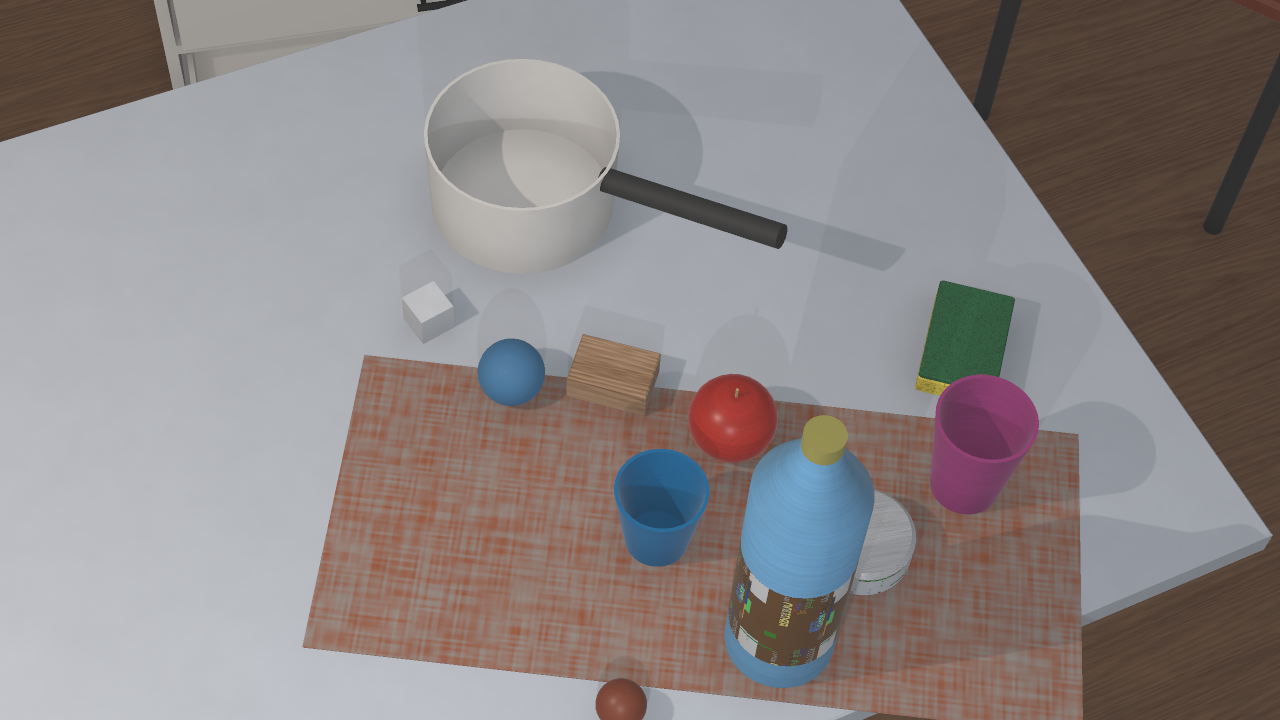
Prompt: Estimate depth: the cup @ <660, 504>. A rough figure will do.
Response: 1.7 m

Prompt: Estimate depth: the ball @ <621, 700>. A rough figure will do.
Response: 1.6 m

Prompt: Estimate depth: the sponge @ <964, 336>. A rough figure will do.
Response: 1.8 m

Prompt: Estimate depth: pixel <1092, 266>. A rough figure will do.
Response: 3.0 m

